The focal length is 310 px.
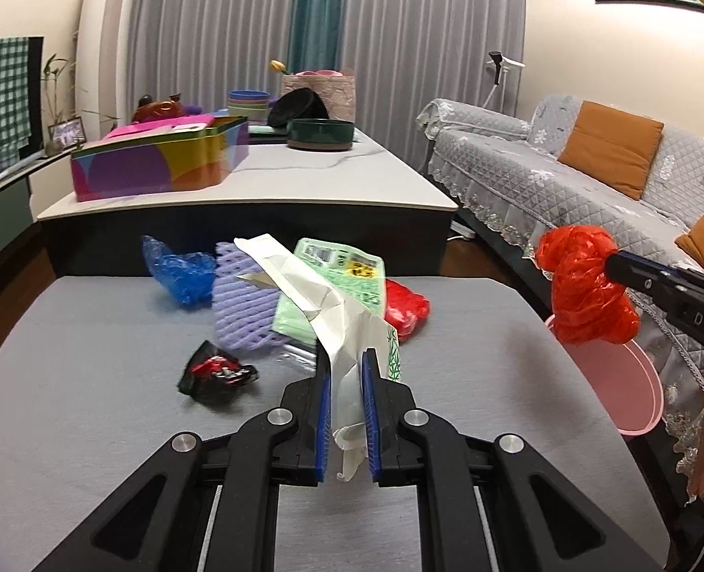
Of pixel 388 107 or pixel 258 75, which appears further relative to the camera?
pixel 388 107

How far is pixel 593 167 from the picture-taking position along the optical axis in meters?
1.01

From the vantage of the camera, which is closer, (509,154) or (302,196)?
(302,196)

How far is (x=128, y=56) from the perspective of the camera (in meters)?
1.26

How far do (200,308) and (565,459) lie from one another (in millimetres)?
386

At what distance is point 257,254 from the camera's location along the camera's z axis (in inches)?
4.80

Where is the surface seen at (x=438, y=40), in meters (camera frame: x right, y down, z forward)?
(0.616, -1.732, 1.630)

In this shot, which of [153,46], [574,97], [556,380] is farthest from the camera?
[153,46]

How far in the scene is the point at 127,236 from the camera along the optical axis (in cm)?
31.1

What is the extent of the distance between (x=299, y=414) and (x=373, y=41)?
7.496 feet

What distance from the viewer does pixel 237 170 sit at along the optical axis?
41.8 centimetres

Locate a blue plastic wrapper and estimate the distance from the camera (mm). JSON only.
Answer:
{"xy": [178, 273], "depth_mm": 285}

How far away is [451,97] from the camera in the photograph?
6.226 ft

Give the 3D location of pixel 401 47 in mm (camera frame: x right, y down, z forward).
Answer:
(346, -1629, 1656)

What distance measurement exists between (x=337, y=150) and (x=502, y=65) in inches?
75.70

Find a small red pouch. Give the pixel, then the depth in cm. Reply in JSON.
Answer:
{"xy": [407, 306], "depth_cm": 30.8}

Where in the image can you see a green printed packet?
(343, 279)

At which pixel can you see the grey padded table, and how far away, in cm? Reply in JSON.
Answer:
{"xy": [96, 404], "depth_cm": 18.7}

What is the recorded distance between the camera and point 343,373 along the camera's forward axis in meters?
0.10

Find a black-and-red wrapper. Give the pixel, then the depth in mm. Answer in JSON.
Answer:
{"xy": [217, 374], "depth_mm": 212}

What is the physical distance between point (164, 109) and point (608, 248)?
59.9cm

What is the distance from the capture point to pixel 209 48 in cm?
145.6
